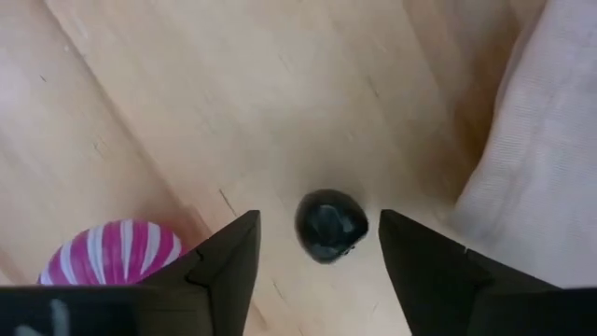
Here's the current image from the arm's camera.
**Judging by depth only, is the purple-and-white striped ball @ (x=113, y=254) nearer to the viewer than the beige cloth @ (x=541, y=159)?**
No

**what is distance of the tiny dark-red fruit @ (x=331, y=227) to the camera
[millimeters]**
Close to 108 mm.

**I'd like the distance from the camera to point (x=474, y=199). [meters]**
0.091 m, roughly.

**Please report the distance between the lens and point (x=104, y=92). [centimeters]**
That's 12.7 cm.

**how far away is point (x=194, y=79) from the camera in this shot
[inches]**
I'd estimate 4.6 in.

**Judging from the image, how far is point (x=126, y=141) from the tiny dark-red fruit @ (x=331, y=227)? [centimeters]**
They're about 9.5 cm apart.

